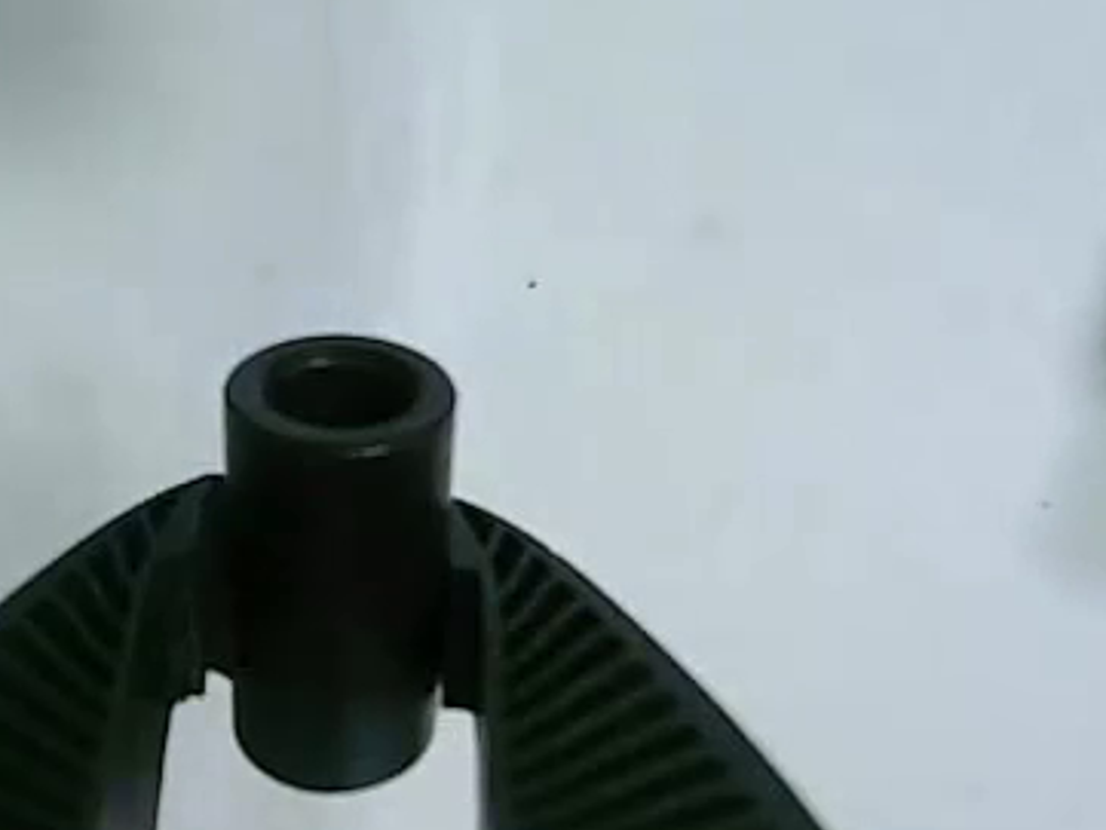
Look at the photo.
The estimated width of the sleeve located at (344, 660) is 2.3 cm.
